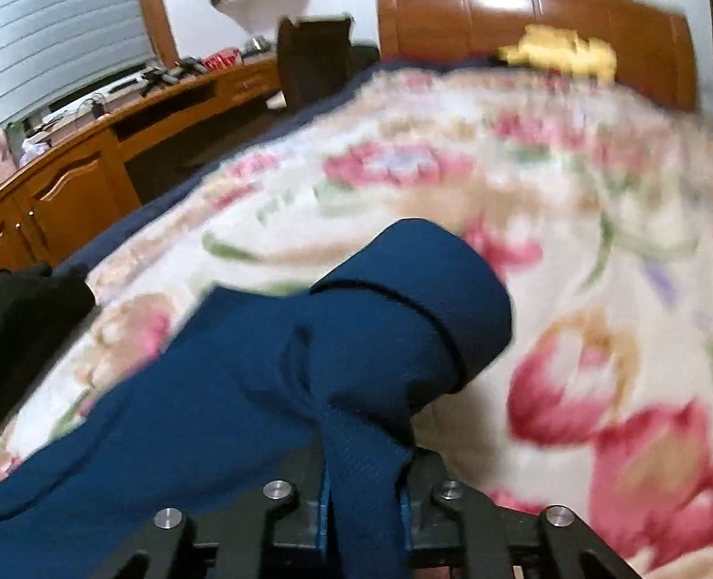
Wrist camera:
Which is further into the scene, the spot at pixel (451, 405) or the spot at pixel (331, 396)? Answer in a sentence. In terms of distance to the camera, between the spot at pixel (451, 405) and the spot at pixel (331, 396) the larger belongs to the spot at pixel (451, 405).
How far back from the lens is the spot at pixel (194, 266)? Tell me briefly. The depth of the spot at pixel (194, 266) is 34.8 centimeters.
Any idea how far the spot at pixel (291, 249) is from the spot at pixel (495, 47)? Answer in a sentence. From the spot at pixel (291, 249) to the spot at pixel (495, 47) it is 139.7 centimeters.
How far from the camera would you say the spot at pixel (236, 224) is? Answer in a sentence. The spot at pixel (236, 224) appears at a camera distance of 40.4 centimeters.
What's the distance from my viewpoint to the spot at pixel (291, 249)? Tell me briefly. The depth of the spot at pixel (291, 249) is 33.5 centimeters.
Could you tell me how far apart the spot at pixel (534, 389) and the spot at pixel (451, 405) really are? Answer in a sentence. Measured in 3D, the distance from the spot at pixel (534, 389) to the spot at pixel (451, 405) is 4.9 centimeters.
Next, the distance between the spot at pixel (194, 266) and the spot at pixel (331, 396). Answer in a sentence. Taking depth into account, the spot at pixel (194, 266) and the spot at pixel (331, 396) are 30.4 centimeters apart.
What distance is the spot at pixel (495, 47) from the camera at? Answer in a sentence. In this image, the depth of the spot at pixel (495, 47) is roughly 114.0 centimeters.
